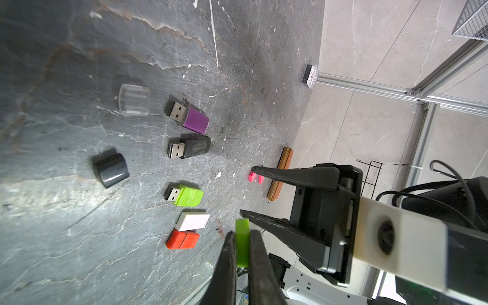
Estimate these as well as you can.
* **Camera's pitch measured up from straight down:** 69°
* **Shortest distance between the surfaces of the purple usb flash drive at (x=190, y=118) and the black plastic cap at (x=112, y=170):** 41 mm
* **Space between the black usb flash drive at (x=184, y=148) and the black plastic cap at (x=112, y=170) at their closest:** 35 mm
